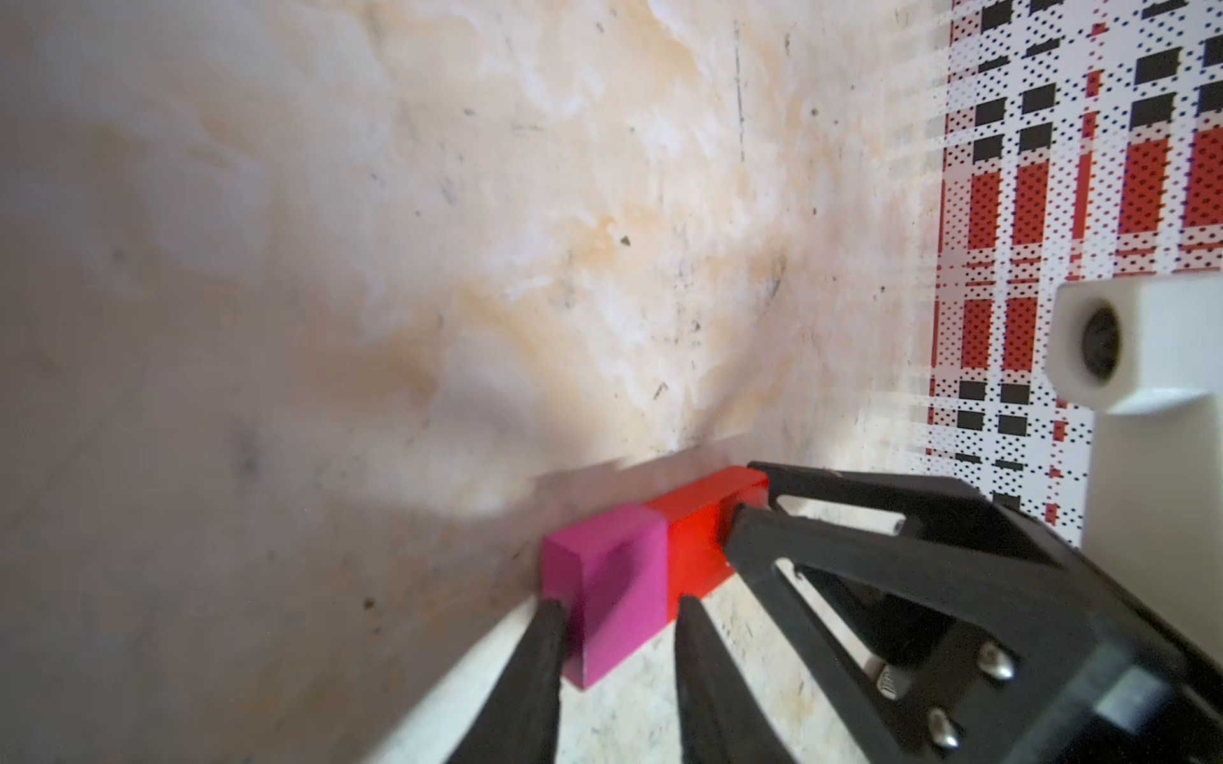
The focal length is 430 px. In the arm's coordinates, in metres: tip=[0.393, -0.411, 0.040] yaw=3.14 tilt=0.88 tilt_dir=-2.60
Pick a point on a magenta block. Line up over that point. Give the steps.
Magenta block: pixel (609, 568)
Spot straight below the gripper: (598, 609)
Error right in the image ≈ 0.003 m
Error up in the image ≈ 0.008 m
Image right, in the arm's axes = (cos(yaw), sin(yaw)) = (cos(3.14), sin(3.14)) = (-1.000, 0.002)
Image up, in the arm's axes = (-sin(yaw), cos(yaw)) = (-0.002, -1.000)
Move = error right × image right + error up × image up = 0.003 × (-1.000, 0.002) + 0.008 × (-0.002, -1.000) = (-0.003, -0.008) m
Target = tip + move = (0.393, -0.411) + (-0.003, -0.008) = (0.390, -0.419) m
Distance to move = √((-0.003)² + (-0.008)²) = 0.009 m
Already lined up (within 0.02 m)? 0.009 < 0.02, so yes
